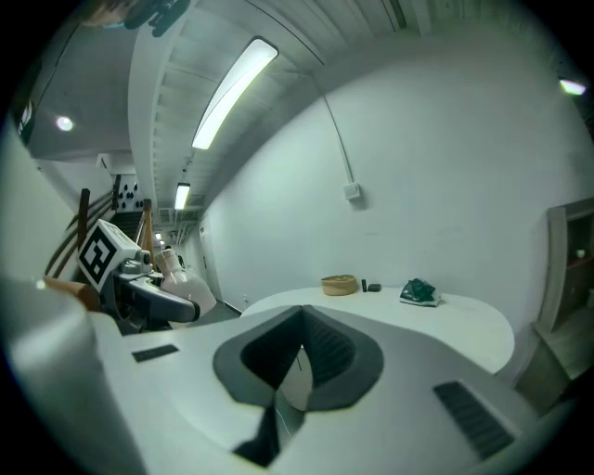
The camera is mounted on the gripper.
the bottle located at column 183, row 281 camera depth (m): 0.14
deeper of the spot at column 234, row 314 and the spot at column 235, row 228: spot at column 234, row 314
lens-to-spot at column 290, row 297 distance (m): 0.89
